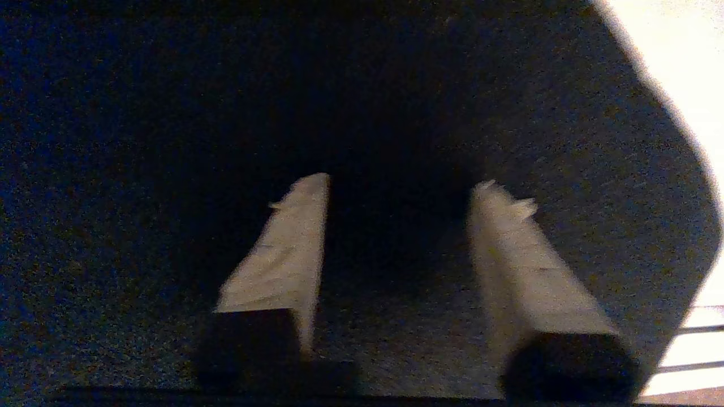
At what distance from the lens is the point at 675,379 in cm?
37.2

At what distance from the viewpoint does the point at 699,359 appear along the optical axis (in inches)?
15.09

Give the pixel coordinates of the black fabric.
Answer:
[565, 113]

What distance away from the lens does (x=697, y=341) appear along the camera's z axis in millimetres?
381
